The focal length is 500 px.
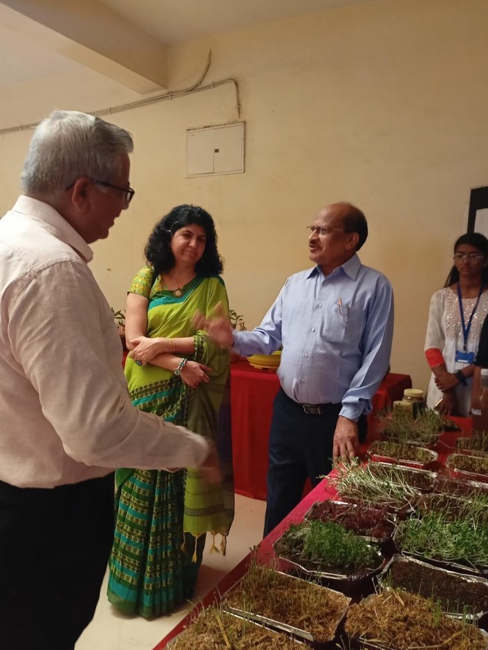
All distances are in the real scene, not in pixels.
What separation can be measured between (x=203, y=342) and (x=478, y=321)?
177 centimetres

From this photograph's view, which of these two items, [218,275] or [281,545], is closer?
[281,545]

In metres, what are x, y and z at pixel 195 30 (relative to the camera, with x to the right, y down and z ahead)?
(-0.43, -2.58, 4.30)

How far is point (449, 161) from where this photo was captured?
3496 mm

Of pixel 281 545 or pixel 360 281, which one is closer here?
pixel 281 545

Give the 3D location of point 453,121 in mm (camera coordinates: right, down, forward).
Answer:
(1479, -1443, 3465)

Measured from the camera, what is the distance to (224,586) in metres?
1.06

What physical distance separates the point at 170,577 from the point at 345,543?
1383 mm

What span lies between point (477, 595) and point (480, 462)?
0.83 meters

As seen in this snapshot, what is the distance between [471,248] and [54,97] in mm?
4677

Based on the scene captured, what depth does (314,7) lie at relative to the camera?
3.79m

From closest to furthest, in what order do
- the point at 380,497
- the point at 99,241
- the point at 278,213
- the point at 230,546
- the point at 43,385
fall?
the point at 43,385, the point at 380,497, the point at 230,546, the point at 278,213, the point at 99,241

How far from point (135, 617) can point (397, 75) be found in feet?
12.5

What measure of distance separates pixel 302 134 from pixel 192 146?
1117mm

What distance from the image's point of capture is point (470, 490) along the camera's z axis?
151 cm

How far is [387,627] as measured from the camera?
0.90 m

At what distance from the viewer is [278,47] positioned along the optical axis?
406cm

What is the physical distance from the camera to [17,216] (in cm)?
105

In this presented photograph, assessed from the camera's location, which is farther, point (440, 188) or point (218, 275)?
point (440, 188)

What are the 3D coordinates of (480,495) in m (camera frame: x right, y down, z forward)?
(0.68, 0.49, 1.43)

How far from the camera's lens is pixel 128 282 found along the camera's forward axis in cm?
520

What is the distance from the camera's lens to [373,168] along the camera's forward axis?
3761 millimetres

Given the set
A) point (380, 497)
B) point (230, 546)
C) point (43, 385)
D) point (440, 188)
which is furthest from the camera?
point (440, 188)
